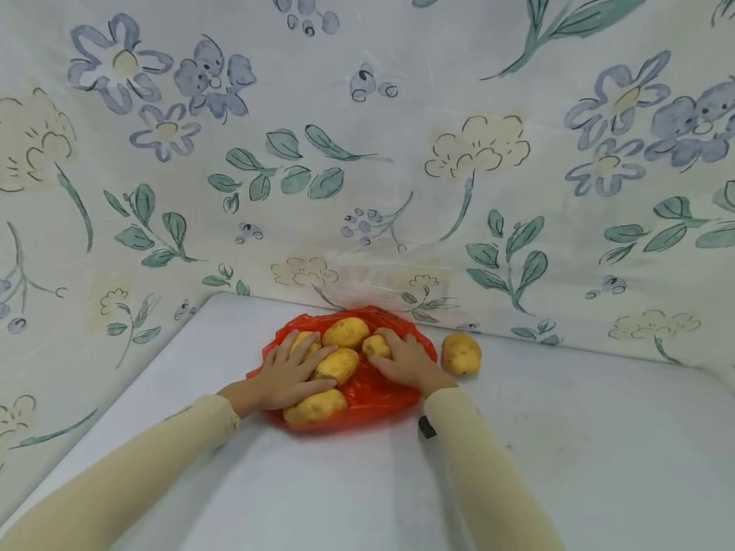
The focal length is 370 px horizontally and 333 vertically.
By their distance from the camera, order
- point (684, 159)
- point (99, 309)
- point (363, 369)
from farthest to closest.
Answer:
point (363, 369)
point (99, 309)
point (684, 159)

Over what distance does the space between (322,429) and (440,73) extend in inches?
21.81

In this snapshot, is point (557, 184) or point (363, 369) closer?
point (557, 184)

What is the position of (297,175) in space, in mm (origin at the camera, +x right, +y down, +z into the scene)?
(-106, -170, 566)

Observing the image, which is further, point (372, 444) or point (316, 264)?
point (316, 264)

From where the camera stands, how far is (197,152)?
55.2cm

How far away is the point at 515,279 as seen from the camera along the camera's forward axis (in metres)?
0.616

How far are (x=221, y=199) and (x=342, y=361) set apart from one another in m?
0.356

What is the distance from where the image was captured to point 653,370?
0.678 m

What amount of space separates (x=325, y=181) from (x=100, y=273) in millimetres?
342

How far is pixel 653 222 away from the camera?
51.6cm

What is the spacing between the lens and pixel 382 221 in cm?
59.5

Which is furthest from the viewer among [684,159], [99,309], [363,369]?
[363,369]

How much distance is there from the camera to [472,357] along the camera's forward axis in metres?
0.628

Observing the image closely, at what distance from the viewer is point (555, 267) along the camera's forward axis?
59.0 centimetres

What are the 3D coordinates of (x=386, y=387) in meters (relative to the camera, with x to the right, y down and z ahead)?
(0.031, 0.201, 0.602)

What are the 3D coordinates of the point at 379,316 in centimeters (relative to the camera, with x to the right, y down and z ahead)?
(2.3, 8.5, 68.8)

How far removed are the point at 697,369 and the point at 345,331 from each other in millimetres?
657

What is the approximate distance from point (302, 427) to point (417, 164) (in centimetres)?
44.2

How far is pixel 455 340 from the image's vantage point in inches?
25.60

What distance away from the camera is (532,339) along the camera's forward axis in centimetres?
72.2

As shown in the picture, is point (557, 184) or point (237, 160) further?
point (237, 160)

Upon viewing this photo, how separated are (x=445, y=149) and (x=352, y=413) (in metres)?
0.434
